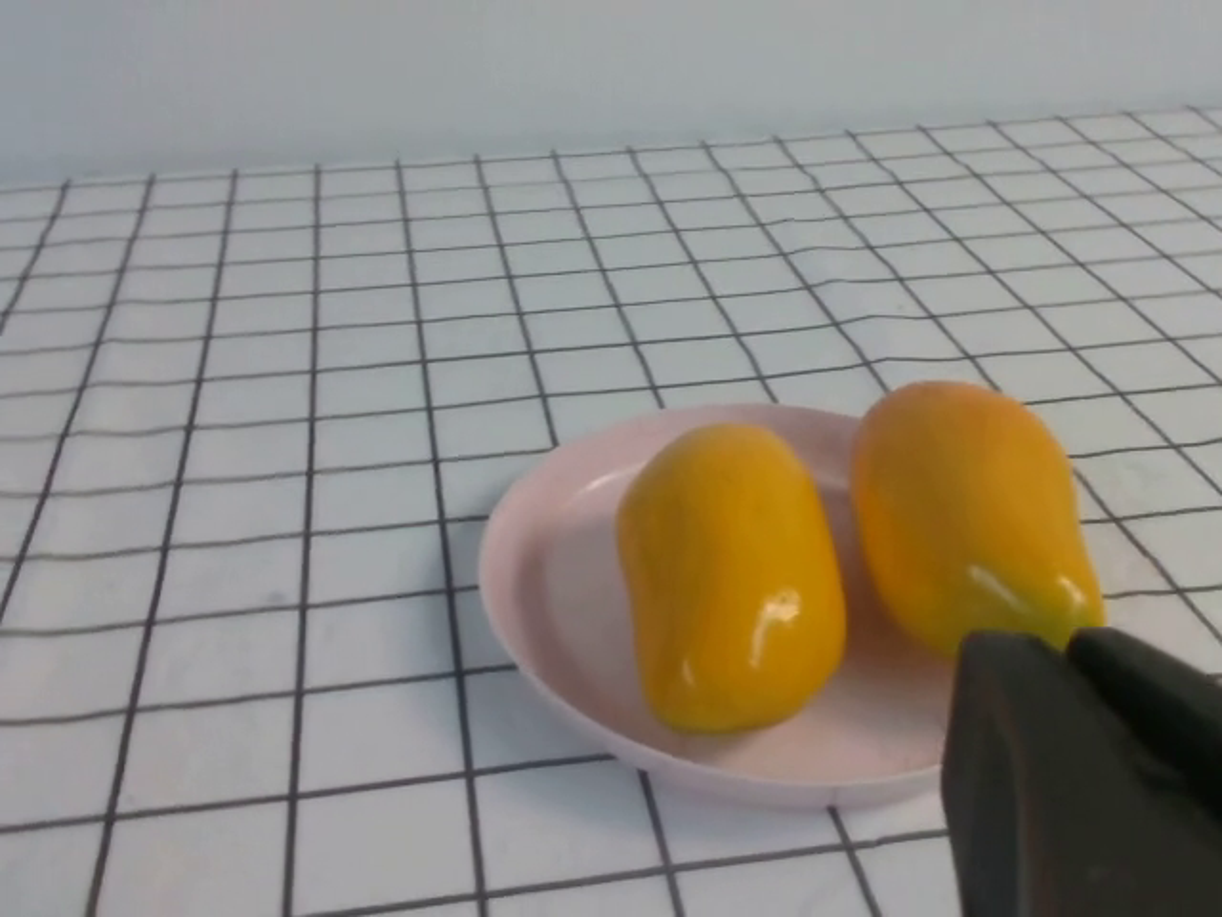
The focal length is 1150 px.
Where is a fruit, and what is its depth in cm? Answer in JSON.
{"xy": [728, 553], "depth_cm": 32.4}
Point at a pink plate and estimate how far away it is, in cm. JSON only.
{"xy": [863, 746], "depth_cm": 33.4}
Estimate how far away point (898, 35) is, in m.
0.706
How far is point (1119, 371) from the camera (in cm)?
50.7
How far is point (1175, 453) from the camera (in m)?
0.456
